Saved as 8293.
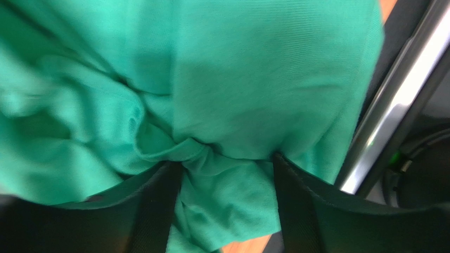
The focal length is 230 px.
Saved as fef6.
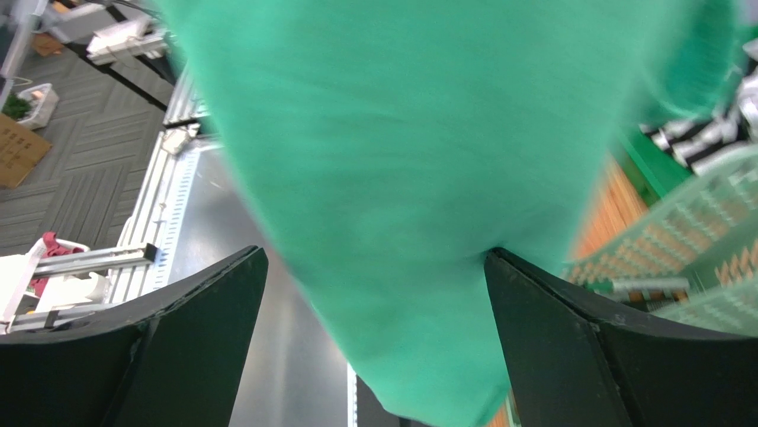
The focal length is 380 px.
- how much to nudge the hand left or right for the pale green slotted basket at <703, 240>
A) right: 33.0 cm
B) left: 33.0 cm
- A
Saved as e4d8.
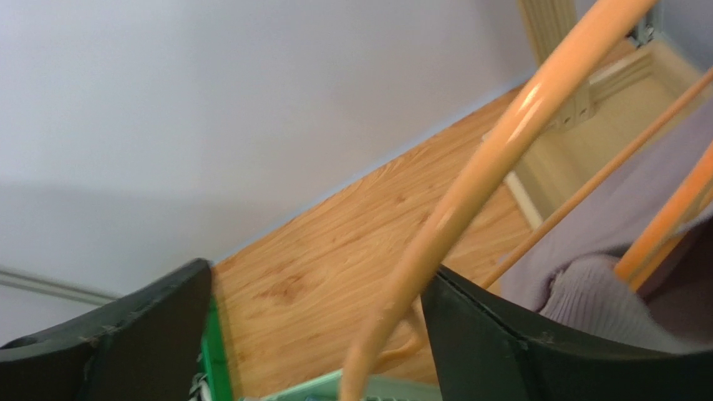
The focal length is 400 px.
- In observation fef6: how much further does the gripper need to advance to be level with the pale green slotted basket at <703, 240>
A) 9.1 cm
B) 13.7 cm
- B
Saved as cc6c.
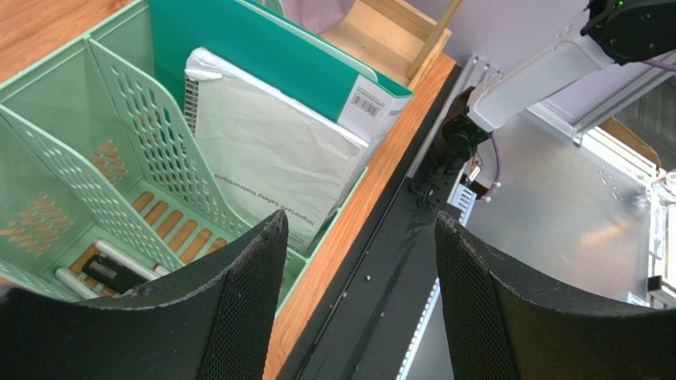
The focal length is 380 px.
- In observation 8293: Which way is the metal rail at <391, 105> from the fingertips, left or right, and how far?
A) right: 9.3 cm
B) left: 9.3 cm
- A
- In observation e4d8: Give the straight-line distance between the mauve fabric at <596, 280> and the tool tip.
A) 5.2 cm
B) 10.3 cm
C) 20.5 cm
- B
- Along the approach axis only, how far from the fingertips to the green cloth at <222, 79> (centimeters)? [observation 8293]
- 1.3 cm.
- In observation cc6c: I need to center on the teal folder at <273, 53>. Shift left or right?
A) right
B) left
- B
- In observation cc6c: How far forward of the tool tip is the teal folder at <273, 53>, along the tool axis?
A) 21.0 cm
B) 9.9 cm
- A
